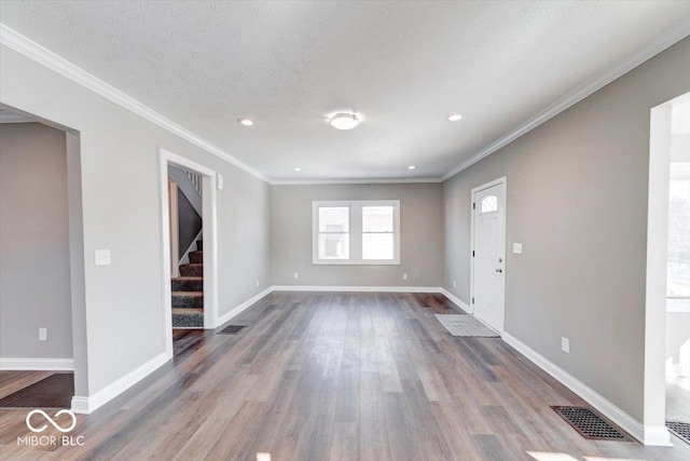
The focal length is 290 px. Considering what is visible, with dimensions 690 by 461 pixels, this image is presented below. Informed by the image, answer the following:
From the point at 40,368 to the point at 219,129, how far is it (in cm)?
302

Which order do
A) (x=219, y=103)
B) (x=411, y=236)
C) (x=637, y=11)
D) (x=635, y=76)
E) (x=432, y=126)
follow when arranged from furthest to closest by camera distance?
(x=411, y=236)
(x=432, y=126)
(x=219, y=103)
(x=635, y=76)
(x=637, y=11)

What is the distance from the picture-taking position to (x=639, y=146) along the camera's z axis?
1.91 meters

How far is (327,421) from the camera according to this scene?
6.87ft

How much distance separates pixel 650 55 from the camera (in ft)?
5.98

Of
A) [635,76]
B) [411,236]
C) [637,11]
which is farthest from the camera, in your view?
[411,236]

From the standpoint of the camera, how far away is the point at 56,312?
2848 millimetres

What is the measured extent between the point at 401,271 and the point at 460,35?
5.36 m

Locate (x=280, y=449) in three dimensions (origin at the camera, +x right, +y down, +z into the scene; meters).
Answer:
(-0.41, 1.39, 1.83)

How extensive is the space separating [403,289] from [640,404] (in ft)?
15.5

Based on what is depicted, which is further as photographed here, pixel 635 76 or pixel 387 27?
pixel 635 76

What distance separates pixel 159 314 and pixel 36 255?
4.16 ft

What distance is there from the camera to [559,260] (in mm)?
2711

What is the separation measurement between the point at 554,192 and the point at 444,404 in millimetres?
2181

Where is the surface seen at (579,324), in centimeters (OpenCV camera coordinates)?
(199, 80, 246)

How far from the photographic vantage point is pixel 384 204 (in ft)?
21.6

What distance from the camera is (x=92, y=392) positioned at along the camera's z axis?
2.23 m

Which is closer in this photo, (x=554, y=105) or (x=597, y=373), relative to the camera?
(x=597, y=373)

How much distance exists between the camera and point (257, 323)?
14.3 feet

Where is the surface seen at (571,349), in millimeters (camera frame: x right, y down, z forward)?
(1993, 1041, 2535)

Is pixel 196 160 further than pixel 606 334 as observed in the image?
Yes

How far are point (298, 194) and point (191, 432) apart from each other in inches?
205

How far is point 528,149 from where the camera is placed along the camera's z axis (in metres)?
3.20
